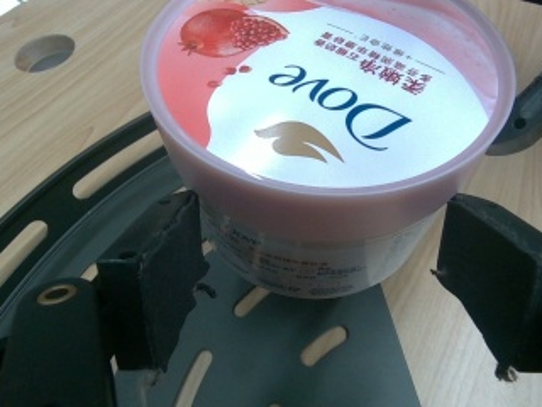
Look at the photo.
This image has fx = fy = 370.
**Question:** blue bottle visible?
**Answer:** No

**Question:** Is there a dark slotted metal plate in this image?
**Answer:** Yes

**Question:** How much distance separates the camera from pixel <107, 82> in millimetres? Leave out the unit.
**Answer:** 292

